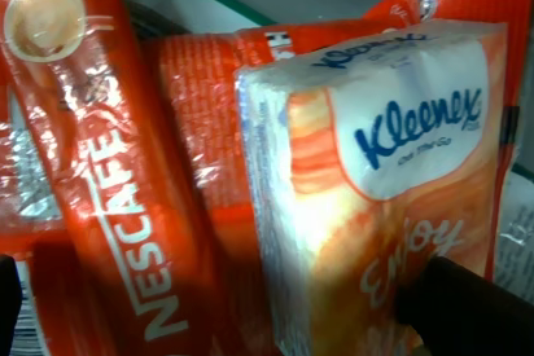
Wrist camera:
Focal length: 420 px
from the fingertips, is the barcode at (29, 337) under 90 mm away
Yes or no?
yes
